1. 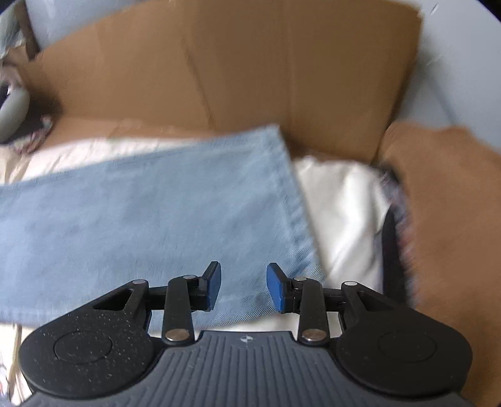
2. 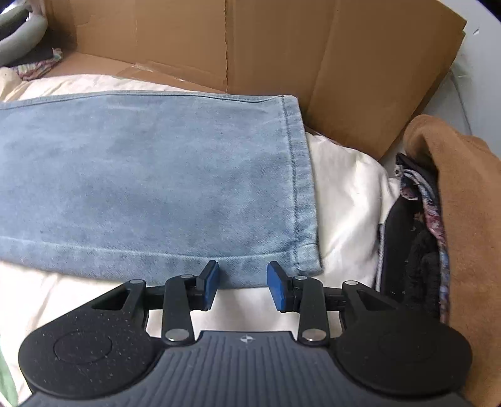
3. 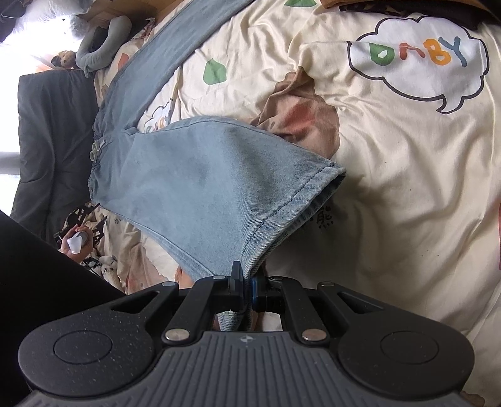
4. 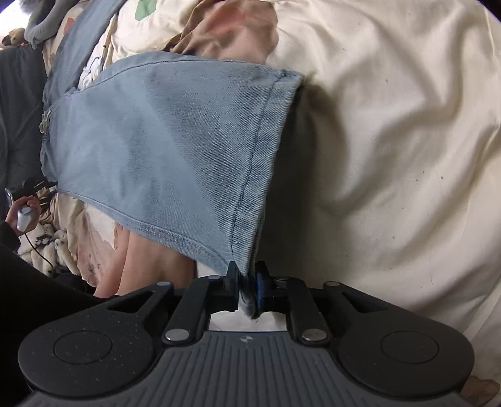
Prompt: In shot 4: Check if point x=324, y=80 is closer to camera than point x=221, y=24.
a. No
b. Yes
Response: b. Yes

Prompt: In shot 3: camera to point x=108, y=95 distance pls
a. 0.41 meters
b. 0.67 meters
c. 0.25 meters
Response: b. 0.67 meters

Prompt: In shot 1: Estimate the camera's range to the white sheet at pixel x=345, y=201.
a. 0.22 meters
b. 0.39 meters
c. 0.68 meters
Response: a. 0.22 meters

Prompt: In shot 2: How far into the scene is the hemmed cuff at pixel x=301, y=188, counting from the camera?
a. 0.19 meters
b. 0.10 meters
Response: a. 0.19 meters

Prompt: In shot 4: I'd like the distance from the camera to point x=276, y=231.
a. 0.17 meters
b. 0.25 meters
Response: a. 0.17 meters

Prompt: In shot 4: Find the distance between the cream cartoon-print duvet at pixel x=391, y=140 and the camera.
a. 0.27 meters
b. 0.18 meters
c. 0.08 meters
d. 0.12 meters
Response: d. 0.12 meters

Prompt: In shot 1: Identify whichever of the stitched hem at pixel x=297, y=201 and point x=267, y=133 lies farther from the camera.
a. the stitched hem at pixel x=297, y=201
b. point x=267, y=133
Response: b. point x=267, y=133

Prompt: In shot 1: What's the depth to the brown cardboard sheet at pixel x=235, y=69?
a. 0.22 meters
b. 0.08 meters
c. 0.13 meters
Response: a. 0.22 meters

